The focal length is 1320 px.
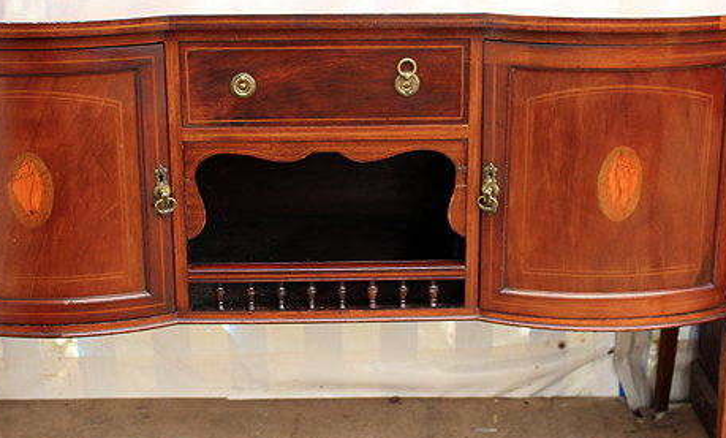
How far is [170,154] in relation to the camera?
200 centimetres

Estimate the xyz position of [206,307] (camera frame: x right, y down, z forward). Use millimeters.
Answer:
(-254, 143, 2123)

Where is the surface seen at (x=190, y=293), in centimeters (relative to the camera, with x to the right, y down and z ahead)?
(-28, 12, 211)

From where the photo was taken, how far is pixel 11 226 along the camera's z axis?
2.01m

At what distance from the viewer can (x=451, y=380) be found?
2776mm

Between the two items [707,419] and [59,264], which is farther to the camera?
[707,419]

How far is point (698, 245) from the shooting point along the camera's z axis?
208 cm

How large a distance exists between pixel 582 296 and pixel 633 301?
8cm

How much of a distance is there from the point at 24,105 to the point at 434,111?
0.61 m

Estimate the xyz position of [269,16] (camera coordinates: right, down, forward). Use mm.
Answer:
(-136, -296, 1925)

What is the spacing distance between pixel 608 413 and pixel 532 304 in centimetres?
72

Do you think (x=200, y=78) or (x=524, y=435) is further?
(x=524, y=435)

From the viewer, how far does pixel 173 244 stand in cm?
205

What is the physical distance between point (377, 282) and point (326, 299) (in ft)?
0.30

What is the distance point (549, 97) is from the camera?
6.45 feet

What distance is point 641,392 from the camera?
9.01 feet

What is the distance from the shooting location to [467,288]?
210cm

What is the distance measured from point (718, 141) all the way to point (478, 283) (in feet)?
1.40

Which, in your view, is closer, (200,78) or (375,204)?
(200,78)

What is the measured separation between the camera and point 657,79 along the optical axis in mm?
1964

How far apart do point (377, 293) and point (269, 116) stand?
13.9 inches
